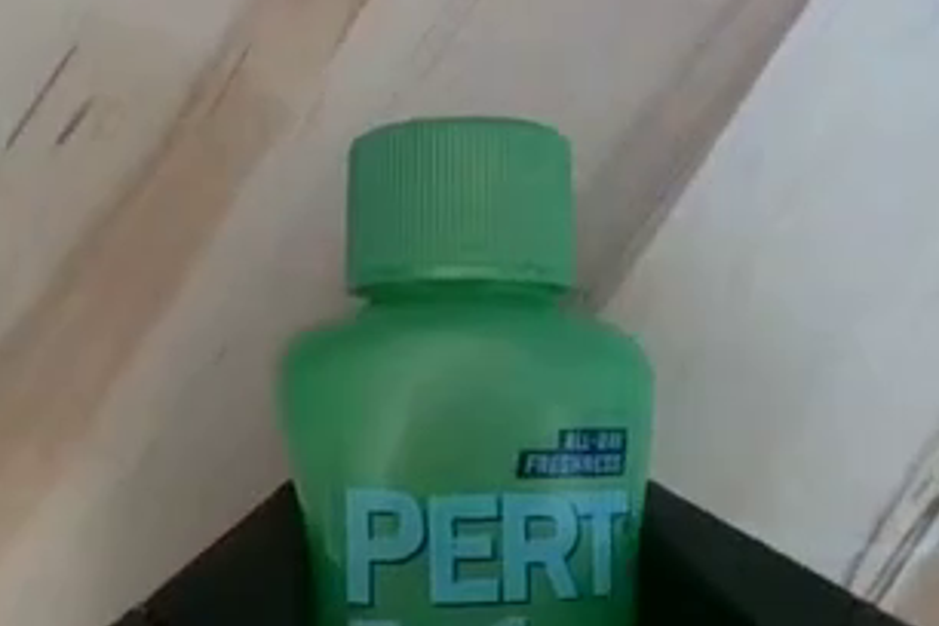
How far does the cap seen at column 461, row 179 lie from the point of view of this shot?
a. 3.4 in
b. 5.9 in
a.
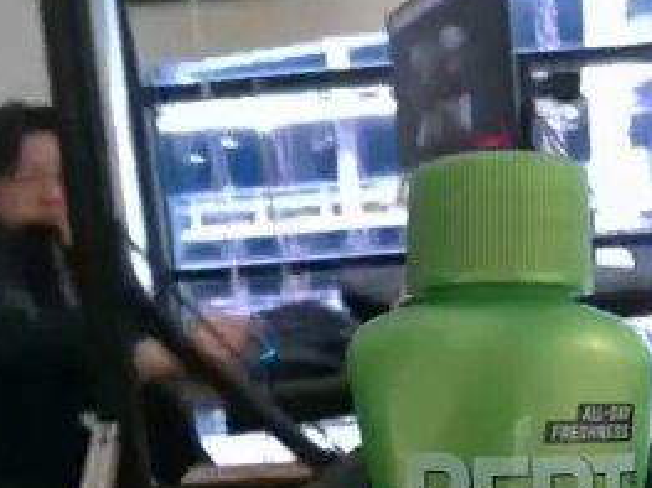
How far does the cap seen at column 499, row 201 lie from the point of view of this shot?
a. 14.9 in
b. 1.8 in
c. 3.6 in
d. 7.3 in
c.
